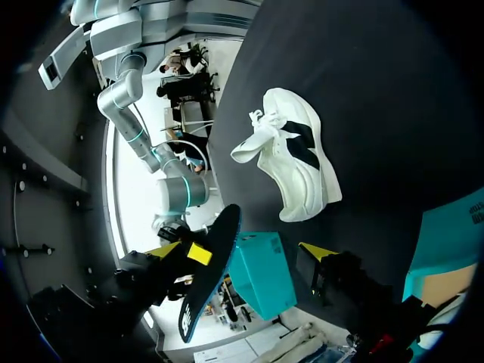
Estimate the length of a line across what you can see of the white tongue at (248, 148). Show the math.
Physical size ≈ 8.3 cm
Opposite edges: (234, 160), (270, 131)
Size in the image = √((270 − 234)² + (160 − 131)²) = 46 px
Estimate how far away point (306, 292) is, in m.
0.39
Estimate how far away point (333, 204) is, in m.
0.28
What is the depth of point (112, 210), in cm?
231.2
